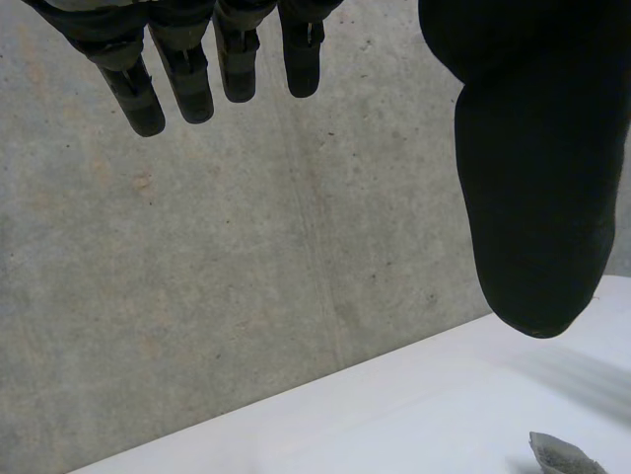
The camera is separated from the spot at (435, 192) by 759 millimetres.
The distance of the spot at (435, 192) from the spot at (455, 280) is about 186 millimetres.
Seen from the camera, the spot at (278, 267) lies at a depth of 677 millimetres.
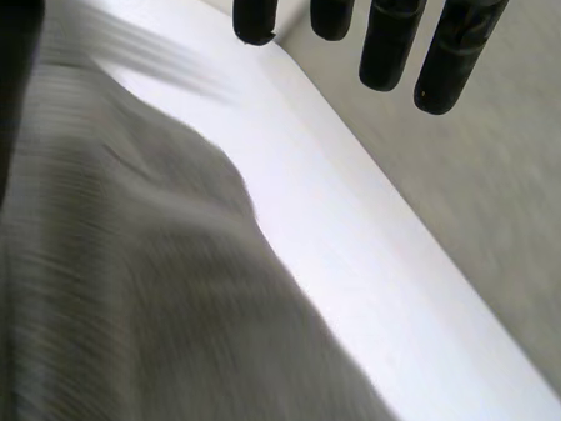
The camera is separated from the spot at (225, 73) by 587 millimetres.
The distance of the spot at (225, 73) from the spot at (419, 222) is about 327 millimetres.
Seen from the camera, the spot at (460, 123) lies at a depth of 682 millimetres.
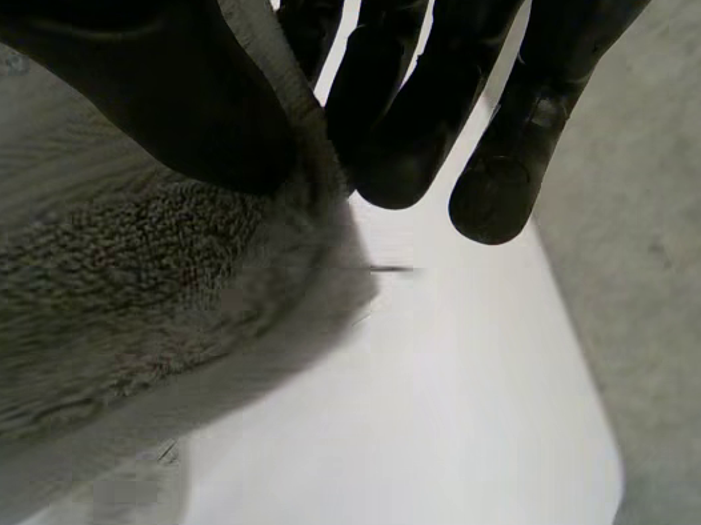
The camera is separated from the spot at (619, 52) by 525 millimetres.
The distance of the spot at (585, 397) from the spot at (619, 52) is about 361 millimetres.
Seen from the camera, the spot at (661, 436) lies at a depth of 580 millimetres.
